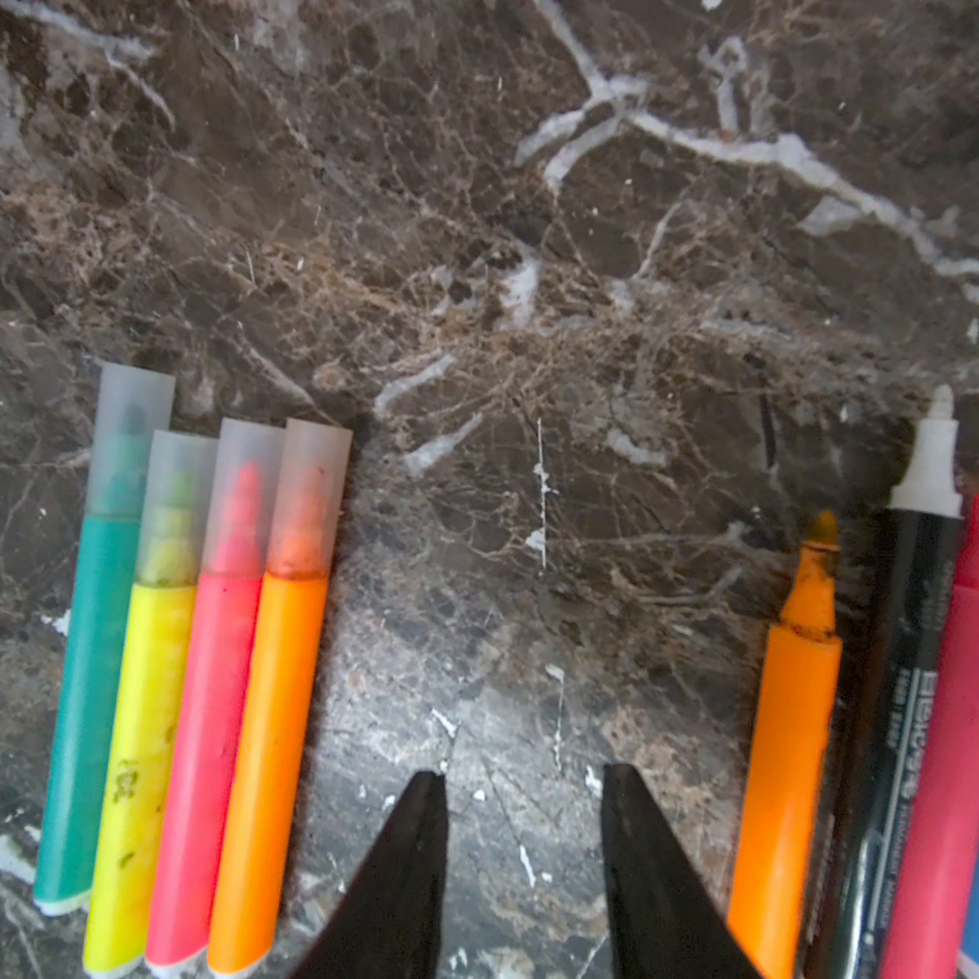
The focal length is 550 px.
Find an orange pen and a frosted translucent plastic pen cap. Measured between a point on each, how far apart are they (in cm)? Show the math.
Orange pen: pixel (805, 647), depth ≈ 12.2 cm
Frosted translucent plastic pen cap: pixel (179, 454), depth ≈ 13.5 cm
Offset in the image plane ≈ 15.3 cm
Depth offset = 13.5 − 12.2 = 1.3 cm
Distance = √(offset in the image plane² + depth offset²) = √(15.3² + 1.3²) = 15.4 cm
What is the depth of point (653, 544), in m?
0.136
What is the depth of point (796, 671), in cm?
12.3
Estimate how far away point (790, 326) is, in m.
0.131
